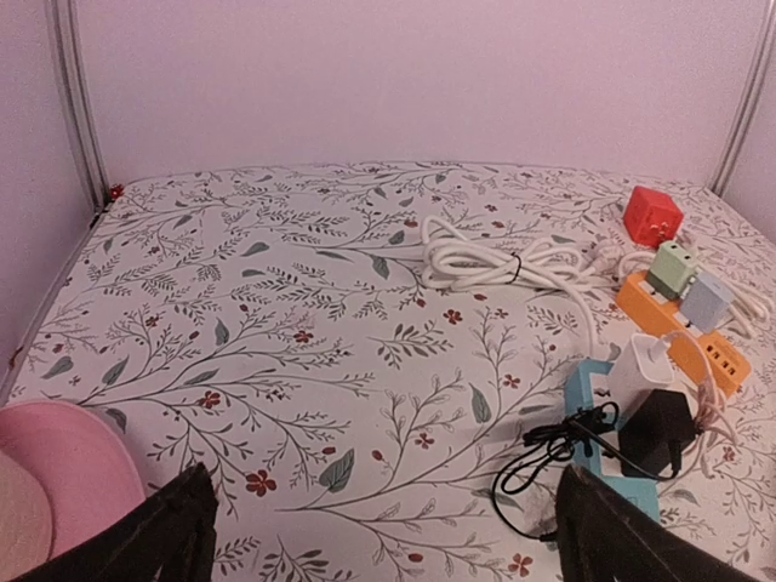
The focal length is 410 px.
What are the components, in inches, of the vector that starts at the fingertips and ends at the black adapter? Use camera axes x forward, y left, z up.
[3.5, -5.9, -1.1]
